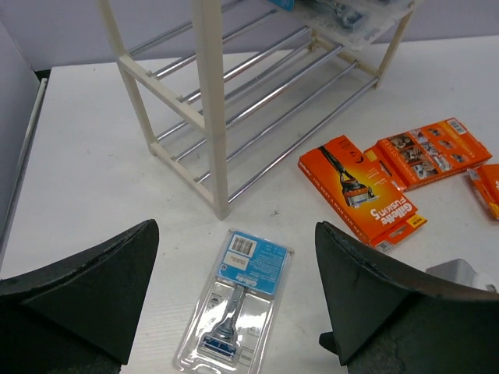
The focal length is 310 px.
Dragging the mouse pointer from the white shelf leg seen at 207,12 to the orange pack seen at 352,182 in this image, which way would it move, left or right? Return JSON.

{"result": "right"}

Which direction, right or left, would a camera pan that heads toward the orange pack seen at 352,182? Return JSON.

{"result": "right"}

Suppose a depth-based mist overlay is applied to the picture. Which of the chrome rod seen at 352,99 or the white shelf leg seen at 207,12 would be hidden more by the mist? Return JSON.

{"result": "the chrome rod"}

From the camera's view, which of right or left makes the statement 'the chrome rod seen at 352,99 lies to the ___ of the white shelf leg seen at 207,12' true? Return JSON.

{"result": "right"}

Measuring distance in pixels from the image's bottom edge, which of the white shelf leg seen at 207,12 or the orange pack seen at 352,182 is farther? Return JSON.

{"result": "the white shelf leg"}

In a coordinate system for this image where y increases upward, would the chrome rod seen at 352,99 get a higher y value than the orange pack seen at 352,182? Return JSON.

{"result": "yes"}

